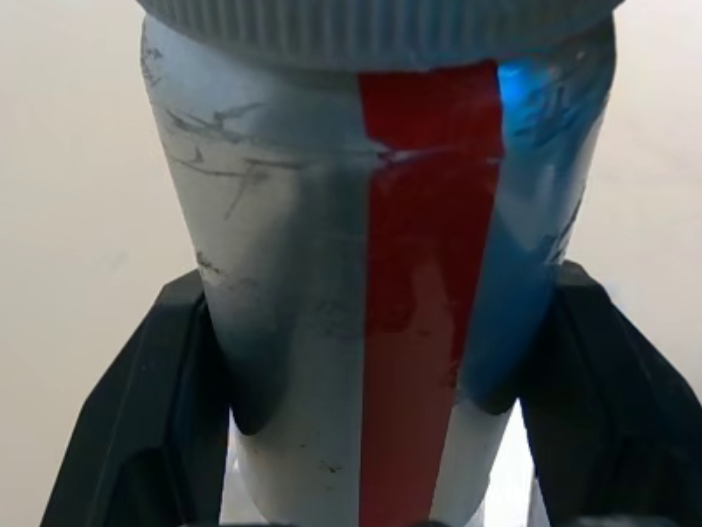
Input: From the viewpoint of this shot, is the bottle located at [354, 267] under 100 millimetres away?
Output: yep
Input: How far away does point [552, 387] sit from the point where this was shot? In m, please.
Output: Close to 0.09 metres.
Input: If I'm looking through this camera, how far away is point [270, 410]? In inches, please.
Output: 4 inches, roughly.
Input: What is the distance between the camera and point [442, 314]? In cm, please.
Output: Approximately 8 centimetres.
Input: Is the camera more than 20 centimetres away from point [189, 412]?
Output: nope
